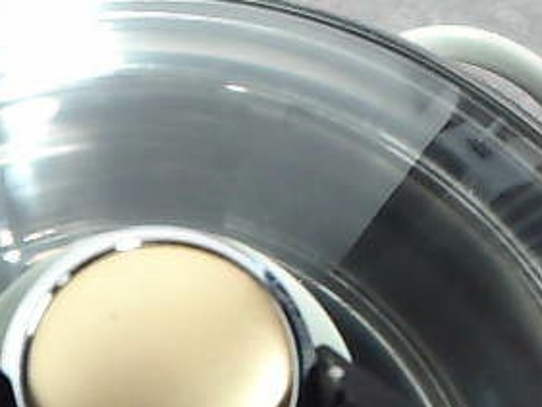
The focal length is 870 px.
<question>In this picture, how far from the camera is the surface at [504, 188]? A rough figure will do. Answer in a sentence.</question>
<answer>Looking through the camera, the surface at [504, 188] is about 23 cm away.</answer>
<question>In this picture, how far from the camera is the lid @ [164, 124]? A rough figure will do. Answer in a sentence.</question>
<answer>Looking through the camera, the lid @ [164, 124] is about 24 cm away.</answer>
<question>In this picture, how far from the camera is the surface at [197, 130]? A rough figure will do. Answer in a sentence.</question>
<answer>Looking through the camera, the surface at [197, 130] is about 24 cm away.</answer>
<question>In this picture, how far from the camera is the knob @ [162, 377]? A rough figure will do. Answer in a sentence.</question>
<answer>Looking through the camera, the knob @ [162, 377] is about 11 cm away.</answer>
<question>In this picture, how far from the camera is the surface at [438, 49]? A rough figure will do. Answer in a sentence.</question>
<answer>Looking through the camera, the surface at [438, 49] is about 26 cm away.</answer>
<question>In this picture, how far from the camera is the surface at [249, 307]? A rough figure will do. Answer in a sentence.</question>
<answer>Looking through the camera, the surface at [249, 307] is about 12 cm away.</answer>
